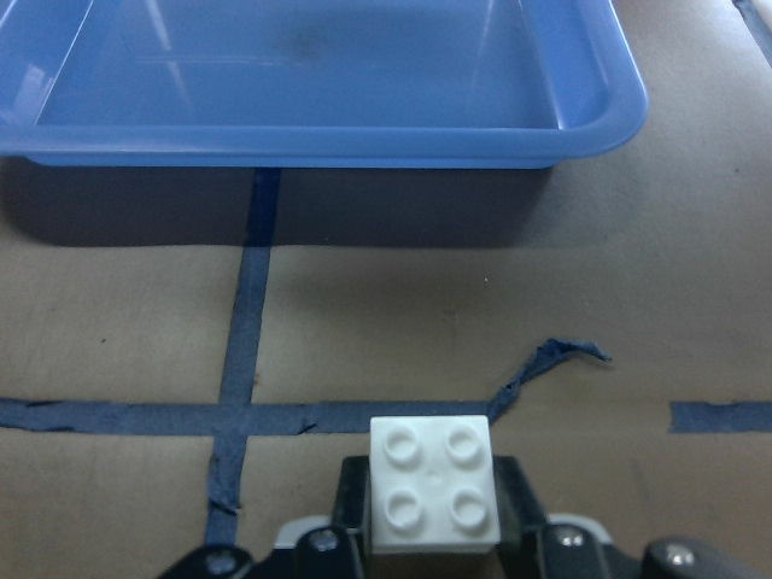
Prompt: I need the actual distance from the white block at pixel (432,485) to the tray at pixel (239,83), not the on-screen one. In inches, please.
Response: 7.6 inches

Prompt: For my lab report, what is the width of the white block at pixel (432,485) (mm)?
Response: 31 millimeters

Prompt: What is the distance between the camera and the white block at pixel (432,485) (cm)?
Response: 14.0 centimeters

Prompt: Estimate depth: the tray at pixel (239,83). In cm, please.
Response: 24.8 centimeters

